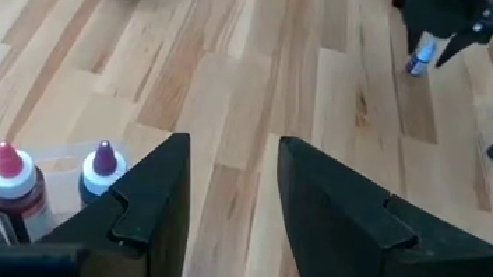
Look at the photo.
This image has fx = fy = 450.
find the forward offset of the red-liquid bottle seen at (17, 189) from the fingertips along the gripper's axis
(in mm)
141 millimetres
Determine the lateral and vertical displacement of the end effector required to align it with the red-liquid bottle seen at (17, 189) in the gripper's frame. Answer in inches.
4.9 inches left; 4.0 inches down
